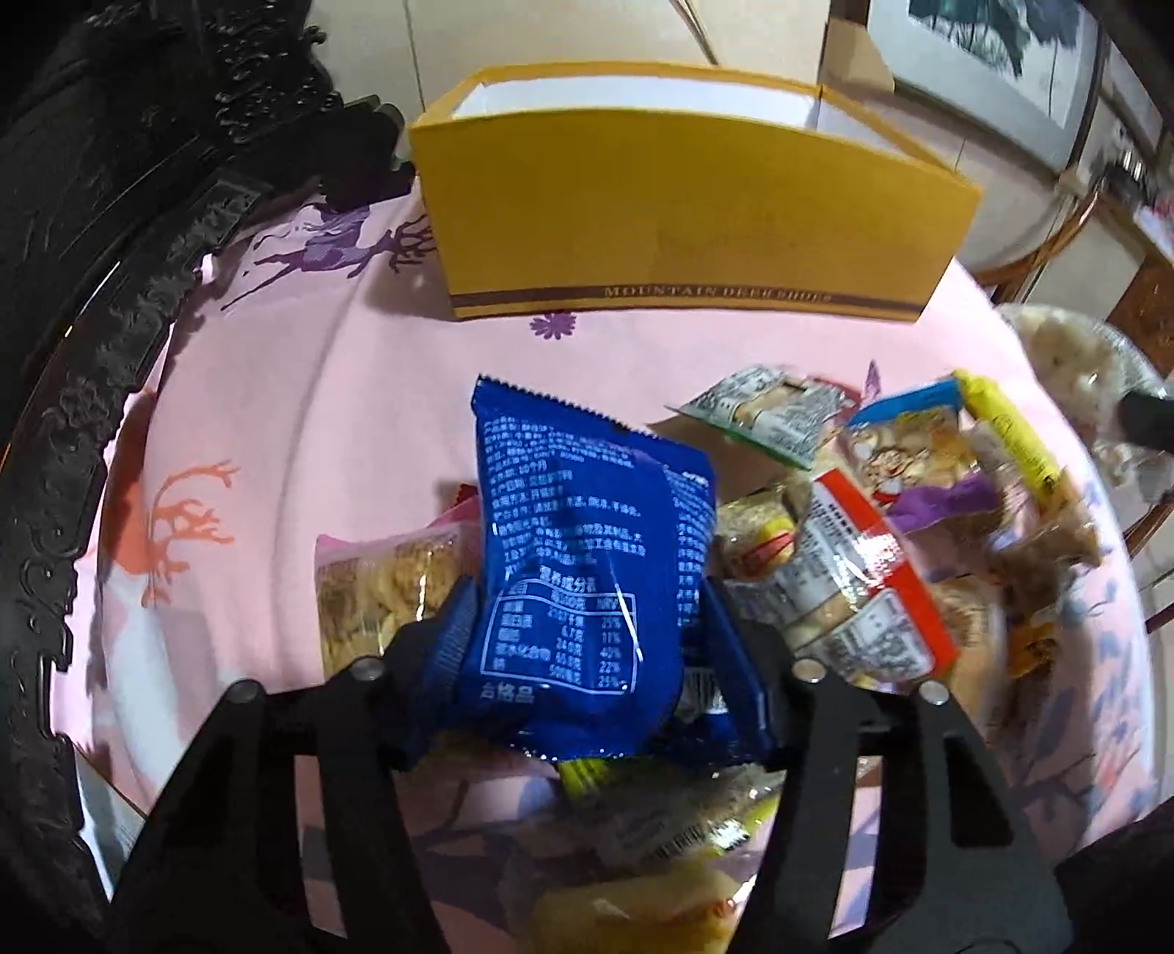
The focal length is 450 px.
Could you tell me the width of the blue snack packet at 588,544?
5.7 cm
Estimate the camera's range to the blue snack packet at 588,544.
10.8 cm
